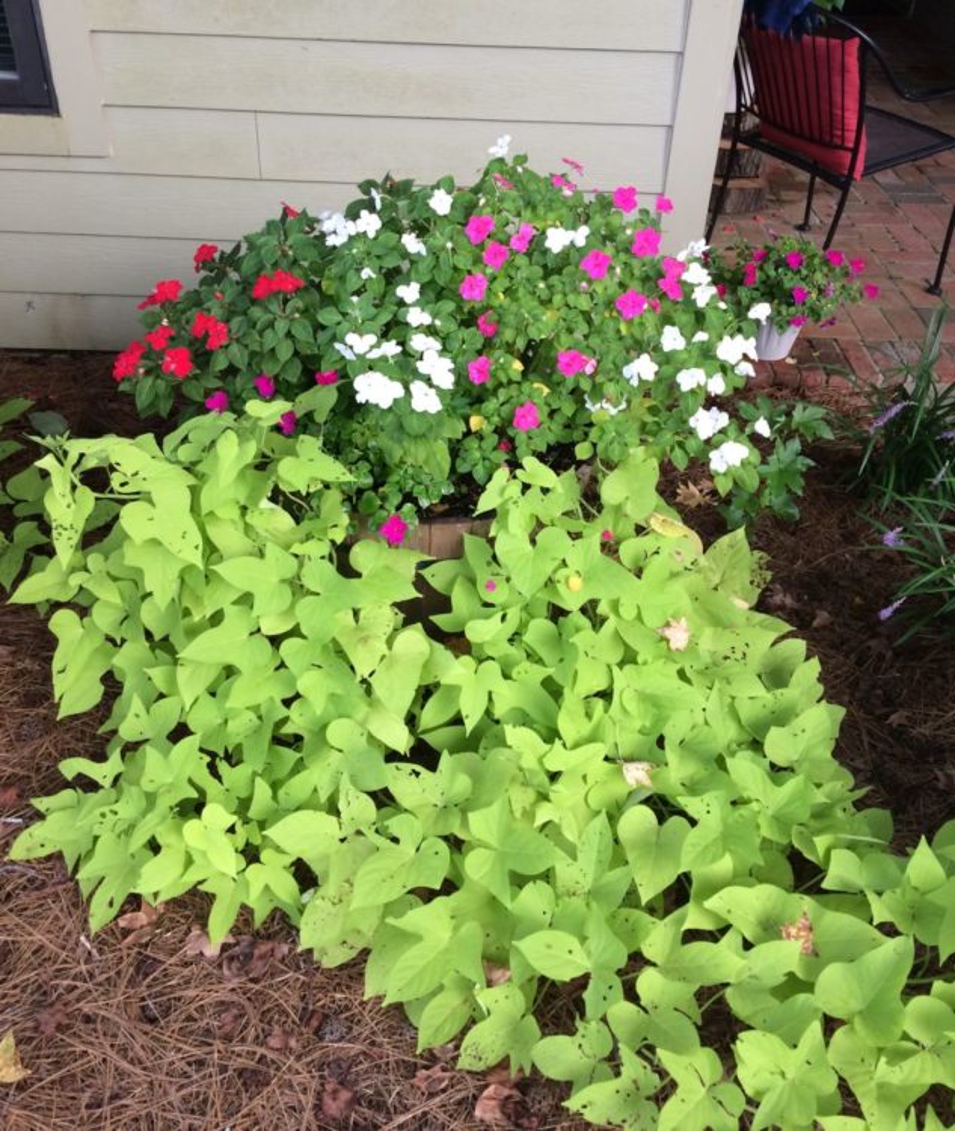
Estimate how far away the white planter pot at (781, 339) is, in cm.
316.4
